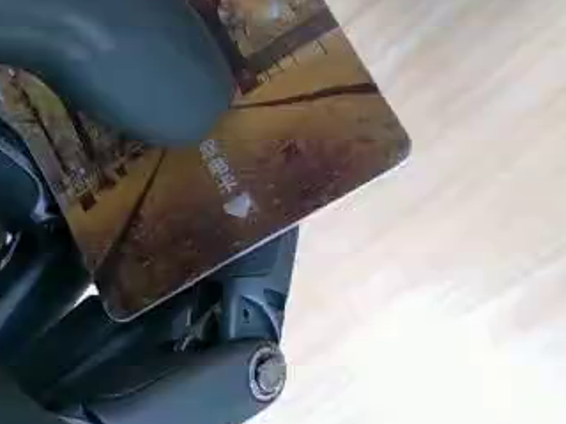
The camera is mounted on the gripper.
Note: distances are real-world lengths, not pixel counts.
(1) Give me the direct distance from the point at (x=458, y=292) to the point at (x=55, y=276). No need to be exact.
Solution: 16 cm
(2) Checking: how far is the point at (x=451, y=235) from my camera right now? No need to be exact.
Solution: 24 cm
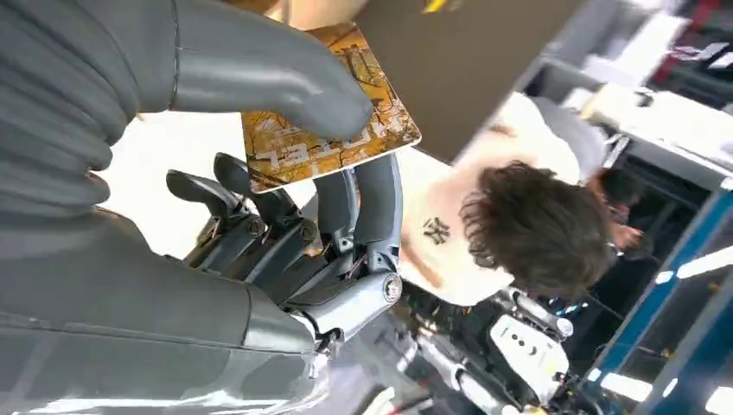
(3) Give me the direct distance from the point at (x=678, y=377) to the point at (x=149, y=123). No need to be exact.
Solution: 423 cm
(4) Checking: how far is the point at (x=389, y=38) from my camera right now? No need to be exact.
Solution: 40 cm
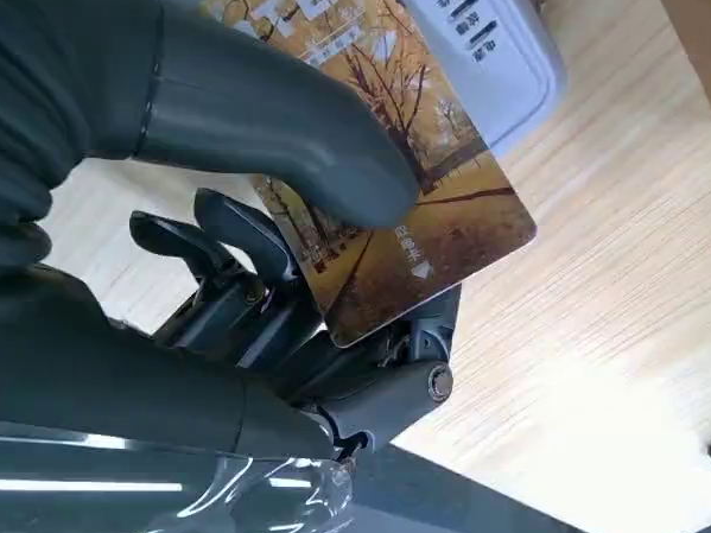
(5) Give me the direct distance from the point at (x=662, y=5) to the point at (x=404, y=46). No need to be exact.
Solution: 9 cm
(6) Checking: how far is the point at (x=634, y=481) from my camera right now? No need to be exact.
Solution: 34 cm
